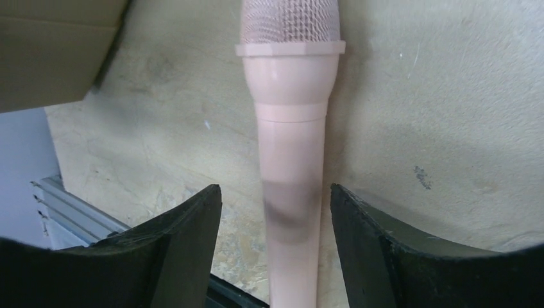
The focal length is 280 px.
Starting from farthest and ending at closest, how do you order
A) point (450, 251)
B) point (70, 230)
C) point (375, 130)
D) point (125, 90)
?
point (70, 230)
point (125, 90)
point (375, 130)
point (450, 251)

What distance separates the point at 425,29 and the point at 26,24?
0.739 ft

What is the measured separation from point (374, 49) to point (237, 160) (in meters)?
0.116

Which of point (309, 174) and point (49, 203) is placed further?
point (49, 203)

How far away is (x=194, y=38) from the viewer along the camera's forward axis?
0.630 ft

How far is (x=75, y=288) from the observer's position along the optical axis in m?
0.046

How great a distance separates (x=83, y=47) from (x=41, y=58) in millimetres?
29

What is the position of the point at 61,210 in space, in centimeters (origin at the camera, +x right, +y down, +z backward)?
(-32.0, 7.8, -40.9)

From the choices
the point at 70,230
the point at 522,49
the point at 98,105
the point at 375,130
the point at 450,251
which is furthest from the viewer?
the point at 70,230

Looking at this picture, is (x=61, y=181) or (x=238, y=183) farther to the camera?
(x=61, y=181)

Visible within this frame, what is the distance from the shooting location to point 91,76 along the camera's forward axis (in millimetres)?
249

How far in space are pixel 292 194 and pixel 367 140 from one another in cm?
5.0

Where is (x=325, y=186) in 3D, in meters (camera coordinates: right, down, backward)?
(0.030, 0.017, -0.171)

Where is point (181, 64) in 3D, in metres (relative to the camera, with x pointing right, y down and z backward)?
(-0.071, -0.069, -0.205)

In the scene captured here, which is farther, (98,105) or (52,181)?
(52,181)

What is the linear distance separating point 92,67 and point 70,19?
59 mm

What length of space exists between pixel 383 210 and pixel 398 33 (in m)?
0.092

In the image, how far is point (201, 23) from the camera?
18.5 cm

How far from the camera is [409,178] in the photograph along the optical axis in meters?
0.144

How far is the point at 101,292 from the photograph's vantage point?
53 millimetres

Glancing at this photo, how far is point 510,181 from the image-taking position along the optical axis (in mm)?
121

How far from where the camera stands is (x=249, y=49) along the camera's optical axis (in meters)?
0.116

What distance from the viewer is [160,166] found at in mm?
255
